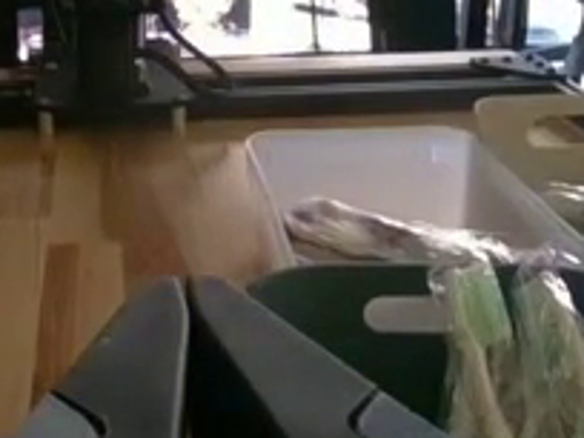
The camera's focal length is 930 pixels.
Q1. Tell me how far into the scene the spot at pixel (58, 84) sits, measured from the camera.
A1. 0.74 m

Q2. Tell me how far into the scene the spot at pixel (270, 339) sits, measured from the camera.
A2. 0.09 m

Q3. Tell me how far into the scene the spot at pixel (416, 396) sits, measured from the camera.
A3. 0.37 m

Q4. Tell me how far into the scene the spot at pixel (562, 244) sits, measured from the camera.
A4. 0.42 m

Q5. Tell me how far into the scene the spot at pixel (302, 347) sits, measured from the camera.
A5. 0.09 m

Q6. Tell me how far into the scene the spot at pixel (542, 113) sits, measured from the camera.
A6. 0.57 m

